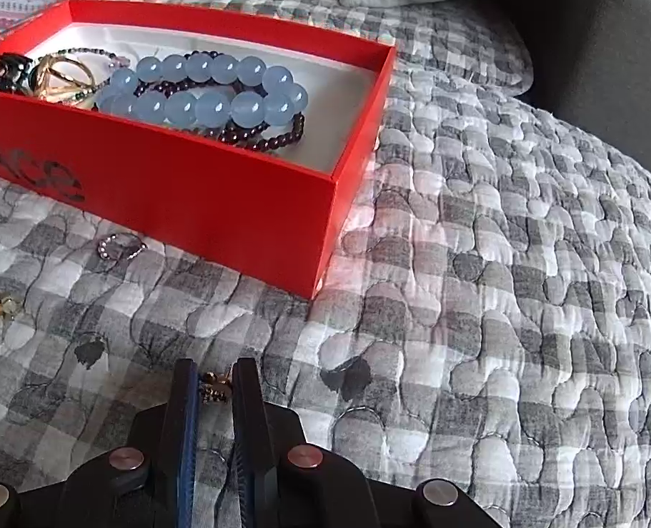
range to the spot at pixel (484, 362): 0.150 meters.
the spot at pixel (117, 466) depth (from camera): 0.065 meters.
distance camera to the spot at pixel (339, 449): 0.123 meters.
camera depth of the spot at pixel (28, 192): 0.166 meters.
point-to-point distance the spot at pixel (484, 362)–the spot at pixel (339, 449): 0.063 meters.
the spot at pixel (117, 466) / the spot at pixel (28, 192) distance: 0.158 meters.
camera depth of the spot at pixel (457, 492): 0.070 meters.
